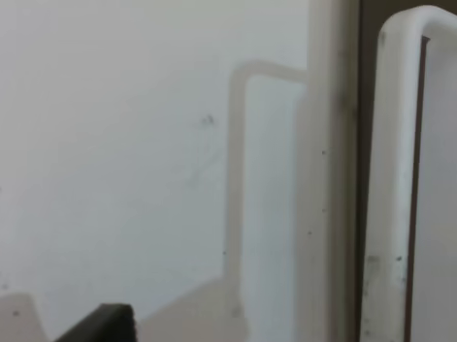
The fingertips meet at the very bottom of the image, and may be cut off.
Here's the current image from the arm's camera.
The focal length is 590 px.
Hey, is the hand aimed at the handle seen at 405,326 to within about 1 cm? No
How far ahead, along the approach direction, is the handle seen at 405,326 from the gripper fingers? 1.9 cm in the pointing direction.
